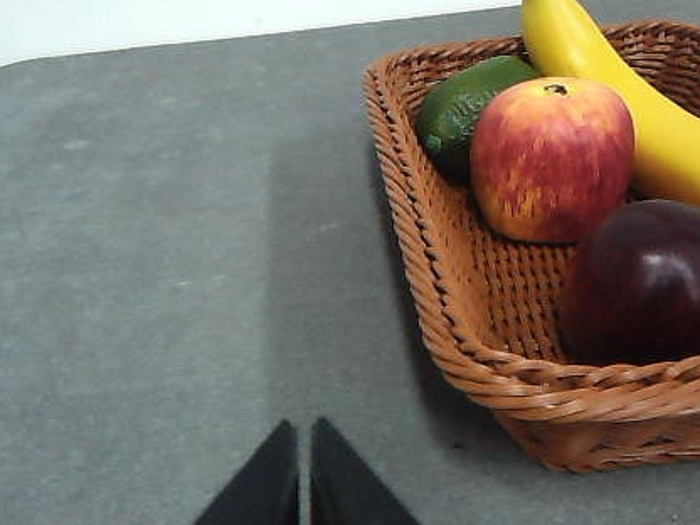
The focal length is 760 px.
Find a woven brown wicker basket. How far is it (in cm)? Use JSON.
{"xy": [485, 290], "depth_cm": 32.3}
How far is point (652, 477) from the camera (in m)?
0.25
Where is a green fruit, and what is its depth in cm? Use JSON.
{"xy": [448, 118], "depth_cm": 37.9}
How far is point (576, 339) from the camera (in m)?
0.28
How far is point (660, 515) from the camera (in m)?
0.24
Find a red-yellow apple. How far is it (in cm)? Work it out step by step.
Location: (552, 143)
Edge pixels: (551, 78), (551, 241)
Size in the image = 241 − 78 = 163 px
True size ≈ 7.1 cm
Depth = focal length × true size / size in the image = 760 × 7.1 / 163 = 33.1 cm
